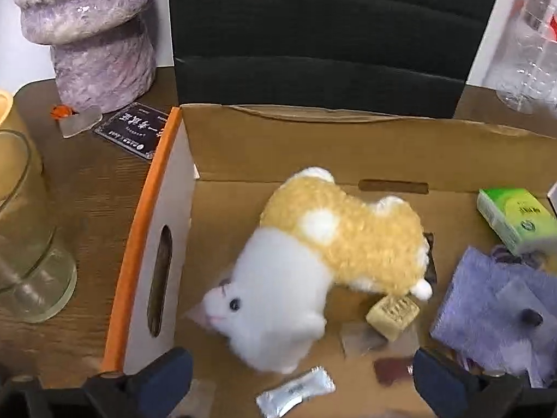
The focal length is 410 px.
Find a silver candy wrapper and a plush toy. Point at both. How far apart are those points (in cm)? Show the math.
Silver candy wrapper: at (274, 401), depth ≈ 21.6 cm
Plush toy: at (317, 237), depth ≈ 22.2 cm
Offset in the image plane ≈ 9.4 cm
Depth offset = 22.2 − 21.6 = 0.6 cm
Distance = √(offset in the image plane² + depth offset²) = √(9.4² + 0.6²) = 9.4 cm
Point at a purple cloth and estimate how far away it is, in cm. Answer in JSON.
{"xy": [471, 323], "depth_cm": 23.6}
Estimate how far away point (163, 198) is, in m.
0.23
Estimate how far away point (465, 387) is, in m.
0.10
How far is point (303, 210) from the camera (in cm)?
22.6
